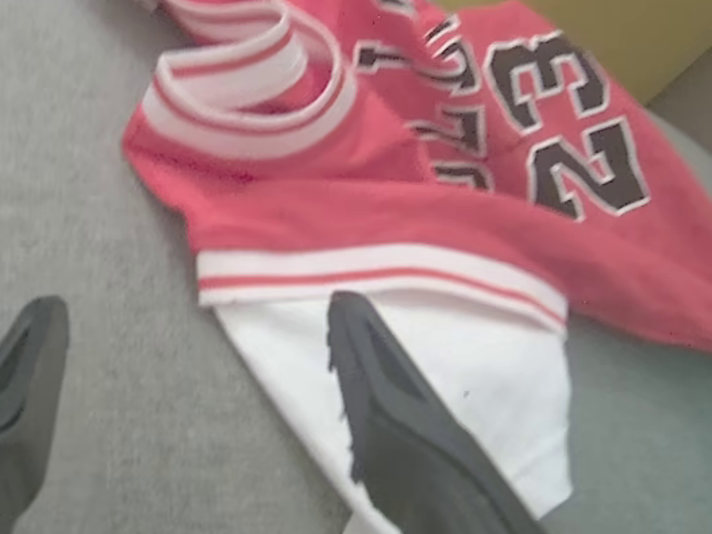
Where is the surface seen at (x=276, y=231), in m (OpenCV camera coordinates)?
(-0.025, -0.011, 0.206)

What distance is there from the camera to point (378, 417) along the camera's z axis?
84mm

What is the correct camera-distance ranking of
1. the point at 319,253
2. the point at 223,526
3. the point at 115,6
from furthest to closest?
the point at 115,6 → the point at 319,253 → the point at 223,526

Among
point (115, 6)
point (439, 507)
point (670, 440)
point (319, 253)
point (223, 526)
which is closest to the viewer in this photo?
point (439, 507)

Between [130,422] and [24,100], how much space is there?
0.11 meters

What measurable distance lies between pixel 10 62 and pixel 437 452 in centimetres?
19.0

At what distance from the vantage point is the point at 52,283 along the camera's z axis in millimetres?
162

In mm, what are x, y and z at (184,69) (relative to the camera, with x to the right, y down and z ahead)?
(-52, -61, 195)

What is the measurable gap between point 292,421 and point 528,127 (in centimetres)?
18.2

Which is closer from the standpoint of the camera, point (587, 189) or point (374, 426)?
point (374, 426)

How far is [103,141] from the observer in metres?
0.20

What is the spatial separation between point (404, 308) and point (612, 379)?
0.13 meters

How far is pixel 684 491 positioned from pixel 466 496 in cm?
26.0

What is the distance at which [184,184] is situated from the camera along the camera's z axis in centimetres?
20.0

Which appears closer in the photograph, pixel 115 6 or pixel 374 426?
pixel 374 426

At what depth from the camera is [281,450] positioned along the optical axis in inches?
7.20

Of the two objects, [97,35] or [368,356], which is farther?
[97,35]

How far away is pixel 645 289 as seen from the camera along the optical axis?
0.951ft

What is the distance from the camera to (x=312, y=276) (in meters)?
0.21

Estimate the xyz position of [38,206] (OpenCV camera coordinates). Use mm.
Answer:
(-88, -17, 172)

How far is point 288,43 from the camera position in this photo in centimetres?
20.5

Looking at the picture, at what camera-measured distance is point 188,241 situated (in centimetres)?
19.9

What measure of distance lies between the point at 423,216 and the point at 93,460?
0.14m
